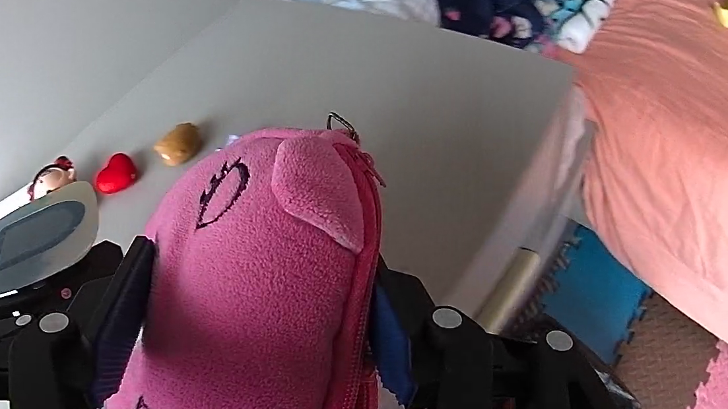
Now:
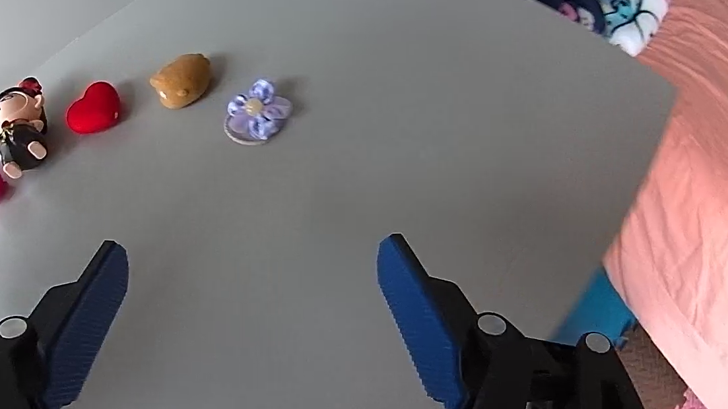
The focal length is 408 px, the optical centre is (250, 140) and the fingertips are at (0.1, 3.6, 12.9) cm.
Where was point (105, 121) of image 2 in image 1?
[125, 182]
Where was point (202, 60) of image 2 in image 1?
[192, 127]
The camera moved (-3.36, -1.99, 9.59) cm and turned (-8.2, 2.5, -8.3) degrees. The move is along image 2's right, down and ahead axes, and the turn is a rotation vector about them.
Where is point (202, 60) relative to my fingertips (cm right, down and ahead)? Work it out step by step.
In image 1: (192, 127)
Lens distortion: small
With the camera's turn undone = (192, 127) rotated by (8.2, -2.5, 8.3) degrees = (179, 58)
Disparity in x = 179 − 202 = -23 px
Pixels from centre = 179 − 250 = -71 px
Depth = (focal length × move right − pixels from centre × move ahead) ÷ disparity = (408 × (-3.36) − (-71) × 9.59) ÷ (-23) = (-1370.88 − (-680.89)) ÷ (-23) = -689.99 ÷ (-23) = 30.0 cm
Right of the camera = (x − centre x) × depth ÷ focal length = (202 − 250) × 30.0 ÷ 408 = -3.5 cm
Down from the camera = (y − centre y) × depth ÷ focal length = (60 − 140) × 30.0 ÷ 408 = -5.9 cm
Offset = (right, down, depth) − fingertips = (-3.5, -5.9, 30.0) − (0.1, 3.6, 12.9) = (-3.6, -9.5, 17.1) cm
Between the fingers? no
